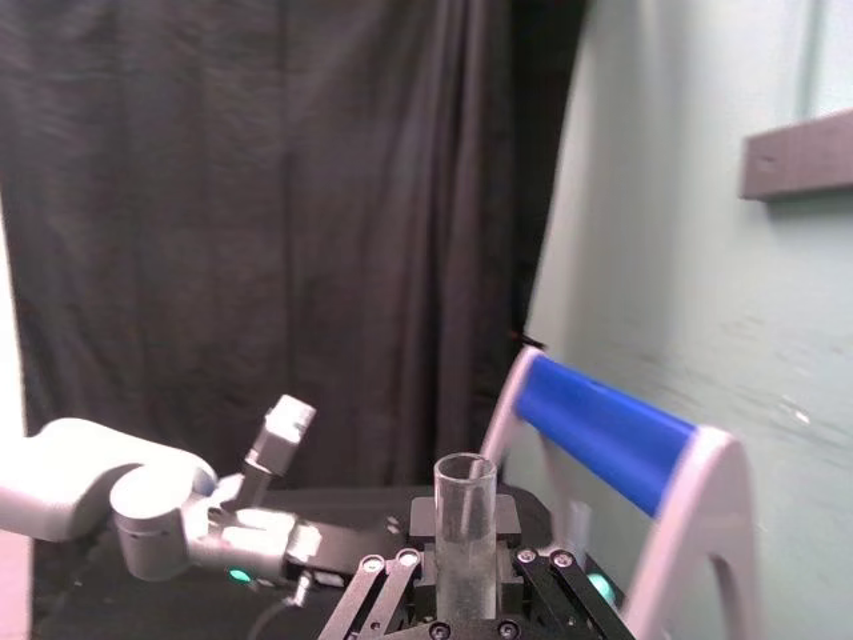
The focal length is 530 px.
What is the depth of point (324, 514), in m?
0.742
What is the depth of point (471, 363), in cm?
97.8
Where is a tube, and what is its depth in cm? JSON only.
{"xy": [460, 567], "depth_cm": 14.4}
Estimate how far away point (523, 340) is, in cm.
126.4
